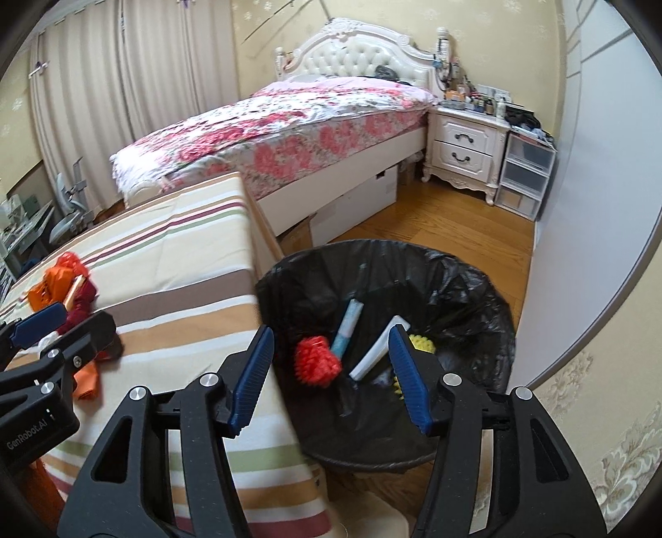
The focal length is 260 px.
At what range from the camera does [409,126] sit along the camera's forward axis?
1237 millimetres

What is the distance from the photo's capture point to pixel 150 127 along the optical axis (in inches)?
73.78

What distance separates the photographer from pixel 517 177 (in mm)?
1207

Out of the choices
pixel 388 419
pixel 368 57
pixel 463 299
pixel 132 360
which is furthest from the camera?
pixel 368 57

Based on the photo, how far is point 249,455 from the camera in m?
0.096

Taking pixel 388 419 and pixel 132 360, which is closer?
pixel 132 360

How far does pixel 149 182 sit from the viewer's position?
44.1 centimetres

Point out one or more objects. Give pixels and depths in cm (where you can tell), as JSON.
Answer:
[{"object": "yellow foam net", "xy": [422, 344]}, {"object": "red foam net", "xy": [317, 360]}, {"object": "blue tube", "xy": [348, 327], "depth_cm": 30.7}, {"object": "white wardrobe wall", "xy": [600, 207]}, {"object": "white tube", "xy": [379, 350], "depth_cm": 29.3}, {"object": "black-lined trash bin", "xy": [468, 282], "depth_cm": 24.8}]

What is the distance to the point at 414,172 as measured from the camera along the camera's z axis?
1.658 m

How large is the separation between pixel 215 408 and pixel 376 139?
121.8 cm

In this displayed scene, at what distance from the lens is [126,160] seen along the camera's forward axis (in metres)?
0.717

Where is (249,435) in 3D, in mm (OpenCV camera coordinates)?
(-42, 86, 104)

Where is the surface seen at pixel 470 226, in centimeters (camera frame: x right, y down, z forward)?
(76.5, -22.7, 125.0)

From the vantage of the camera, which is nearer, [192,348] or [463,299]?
[192,348]

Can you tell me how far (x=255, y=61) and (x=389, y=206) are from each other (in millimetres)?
2762

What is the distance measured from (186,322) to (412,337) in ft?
0.802

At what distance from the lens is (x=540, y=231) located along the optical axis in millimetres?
1076

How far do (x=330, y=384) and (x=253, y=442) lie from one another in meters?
0.185
